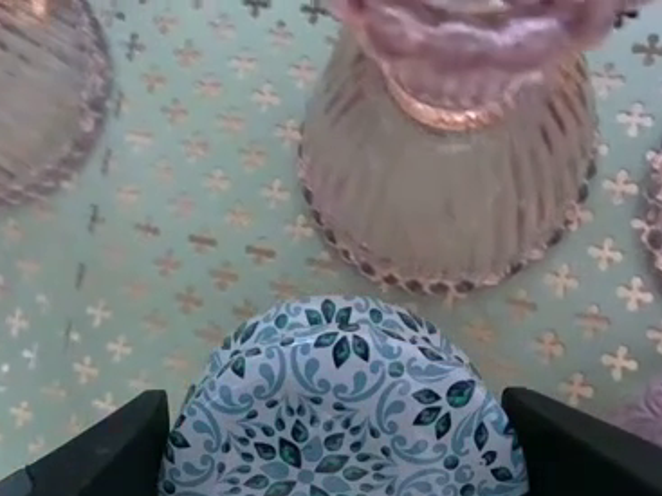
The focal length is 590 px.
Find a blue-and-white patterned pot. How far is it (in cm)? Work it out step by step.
Location: (345, 478)
Edges: (163, 473), (525, 473)
Size in pixels = 525 - 163 = 362 px
Actual size: about 5.5 cm
Depth = focal length * actual size / size in pixels = 590 * 5.5 / 362 = 9.0 cm
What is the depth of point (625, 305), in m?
0.133
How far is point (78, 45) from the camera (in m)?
0.157
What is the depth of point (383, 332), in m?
0.087
